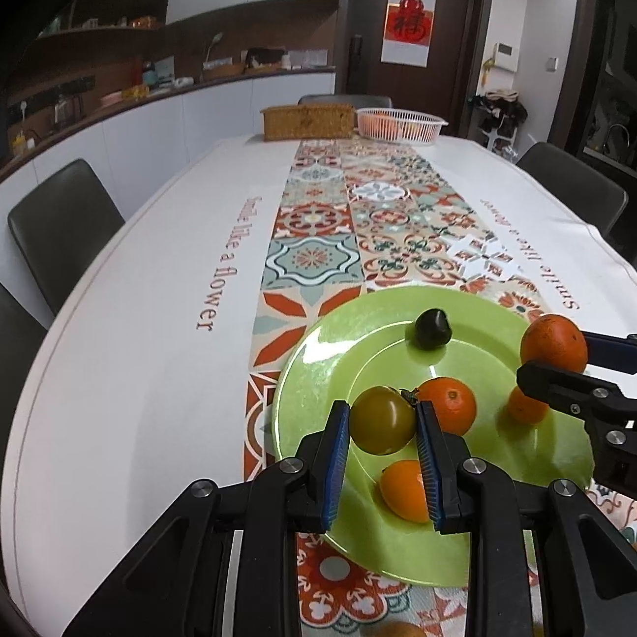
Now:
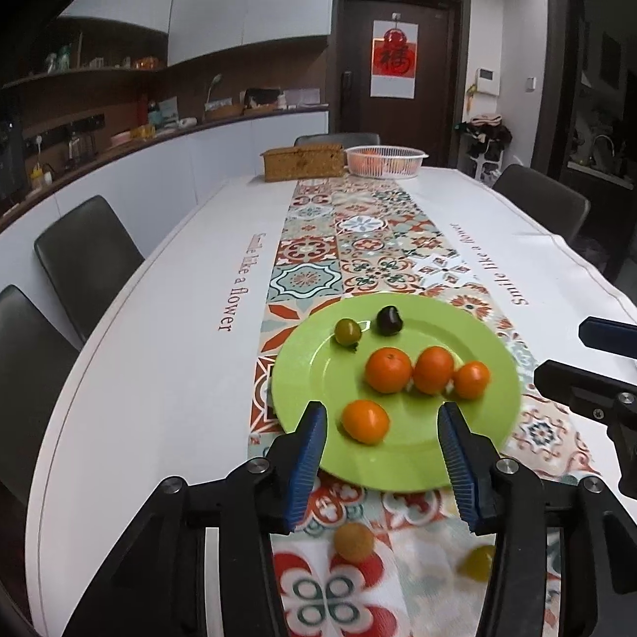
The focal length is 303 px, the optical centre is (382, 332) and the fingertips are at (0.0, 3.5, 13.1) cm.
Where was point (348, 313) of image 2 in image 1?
[376, 315]
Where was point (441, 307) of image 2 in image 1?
[491, 309]
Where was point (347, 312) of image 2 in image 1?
[374, 313]
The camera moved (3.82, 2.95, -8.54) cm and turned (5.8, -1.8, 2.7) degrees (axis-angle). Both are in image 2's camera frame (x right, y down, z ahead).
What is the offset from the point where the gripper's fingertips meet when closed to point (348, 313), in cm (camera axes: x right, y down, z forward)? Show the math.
Same point in image 1: (376, 315)
Lens distortion: small
Corrected for the turn = (376, 315) rotated by (-5.8, 1.8, -2.7) degrees = (385, 346)
Shift in x = 385 − 348 = 37 px
Pixels from centre = 385 − 382 = 3 px
Depth = (focal length × move right − pixels from centre × move ahead) ÷ shift = (303 × 3.82 − 3 × (-8.54)) ÷ 37 = (1157.46 − (-25.62)) ÷ 37 = 1183.08 ÷ 37 = 32.0 cm
Right of the camera = (x − centre x) × depth ÷ focal length = (348 − 382) × 32.0 ÷ 303 = -3.6 cm
Down from the camera = (y − centre y) × depth ÷ focal length = (313 − 332) × 32.0 ÷ 303 = -2.0 cm
From the fingertips = (right, down, depth) − fingertips = (-3.6, -2.0, 32.0) − (0.0, 3.5, 13.1) = (-3.6, -5.5, 18.9) cm
If I closed now, would that point be between the fingertips? no
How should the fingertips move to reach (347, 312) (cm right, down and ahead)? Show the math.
Same point in image 1: (374, 313)
Lens distortion: small
Corrected for the turn = (374, 313) rotated by (-5.8, 1.8, -2.7) degrees = (383, 344)
Shift in x = 383 − 347 = 36 px
Pixels from centre = 383 − 382 = 1 px
Depth = (focal length × move right − pixels from centre × move ahead) ÷ shift = (303 × 3.82 − 1 × (-8.54)) ÷ 36 = (1157.46 − (-8.54)) ÷ 36 = 1166 ÷ 36 = 32.4 cm
Right of the camera = (x − centre x) × depth ÷ focal length = (347 − 382) × 32.4 ÷ 303 = -3.7 cm
Down from the camera = (y − centre y) × depth ÷ focal length = (312 − 332) × 32.4 ÷ 303 = -2.1 cm
From the fingertips = (right, down, depth) − fingertips = (-3.7, -2.1, 32.4) − (0.0, 3.5, 13.1) = (-3.7, -5.6, 19.3) cm
If I closed now, would that point be between the fingertips? no
